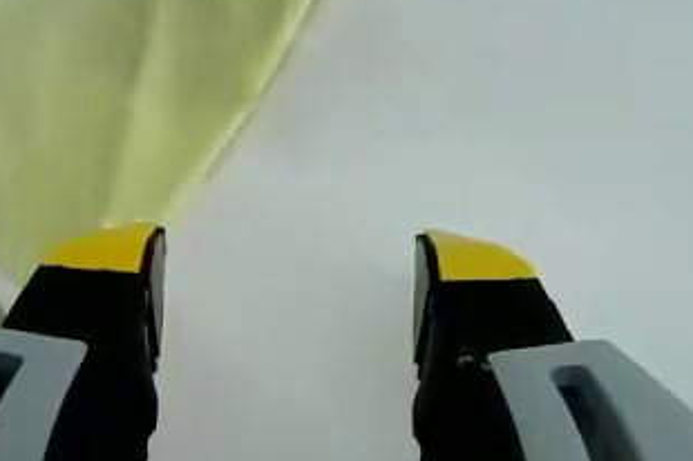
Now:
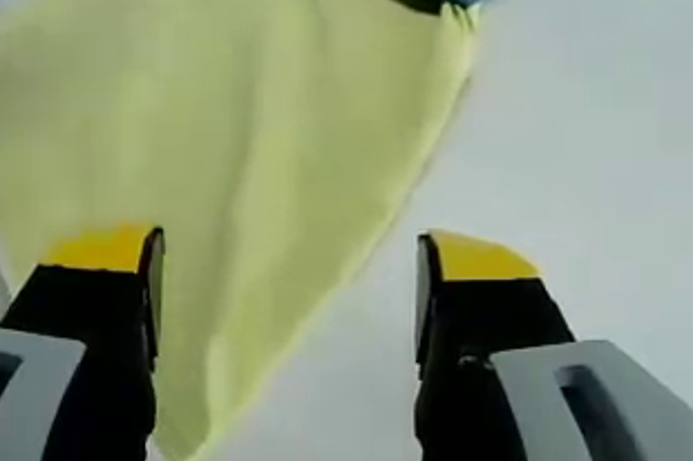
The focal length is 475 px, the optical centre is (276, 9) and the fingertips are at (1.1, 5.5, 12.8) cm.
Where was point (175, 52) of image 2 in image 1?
[86, 7]
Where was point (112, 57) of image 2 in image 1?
[35, 21]
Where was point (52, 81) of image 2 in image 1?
out of view
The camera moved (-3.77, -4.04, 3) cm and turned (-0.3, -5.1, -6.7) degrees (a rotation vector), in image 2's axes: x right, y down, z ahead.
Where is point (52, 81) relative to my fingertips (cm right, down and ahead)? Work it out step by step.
Match in image 1: out of view, so can't triangulate
Depth ≈ 27.1 cm
Right of the camera ≈ -14.0 cm
Down from the camera ≈ 4.5 cm
Offset = (right, down, depth) − fingertips = (-14.0, 4.5, 27.1) − (1.1, 5.5, 12.8) = (-15.1, -1.0, 14.3) cm
Between the fingers? no
